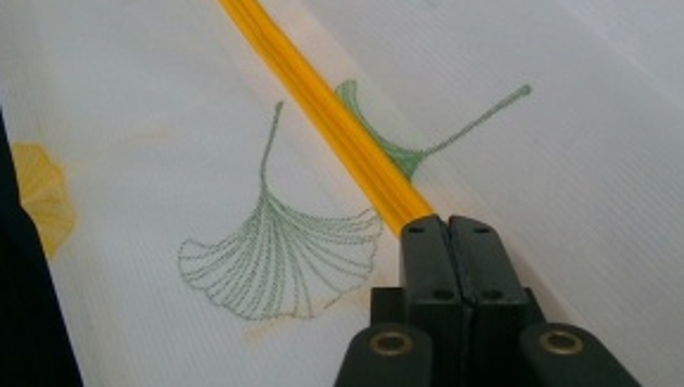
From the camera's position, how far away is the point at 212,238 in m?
0.14

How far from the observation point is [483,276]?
80mm

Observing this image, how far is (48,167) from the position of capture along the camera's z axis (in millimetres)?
173

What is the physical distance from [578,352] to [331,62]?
119mm

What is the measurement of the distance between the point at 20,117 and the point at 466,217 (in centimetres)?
15.6

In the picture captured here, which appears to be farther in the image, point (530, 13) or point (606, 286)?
point (530, 13)

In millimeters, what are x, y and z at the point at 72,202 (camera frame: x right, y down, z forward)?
(-80, 3, 164)

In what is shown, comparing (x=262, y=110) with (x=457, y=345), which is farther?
(x=262, y=110)

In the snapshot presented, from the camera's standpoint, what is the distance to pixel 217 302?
135 millimetres

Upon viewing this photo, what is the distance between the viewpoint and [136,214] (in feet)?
0.51

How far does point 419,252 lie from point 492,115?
0.204 feet

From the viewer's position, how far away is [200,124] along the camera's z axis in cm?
16.4

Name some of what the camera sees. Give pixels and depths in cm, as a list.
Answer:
- zipper (302,91): 16.0 cm

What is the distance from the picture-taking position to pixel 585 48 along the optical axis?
135 mm

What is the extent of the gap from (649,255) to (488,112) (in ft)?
0.18

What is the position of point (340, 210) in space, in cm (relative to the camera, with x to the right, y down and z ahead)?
(0.0, 0.5, 13.8)

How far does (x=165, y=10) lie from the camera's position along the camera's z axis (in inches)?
7.63

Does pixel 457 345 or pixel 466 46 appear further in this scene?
pixel 466 46
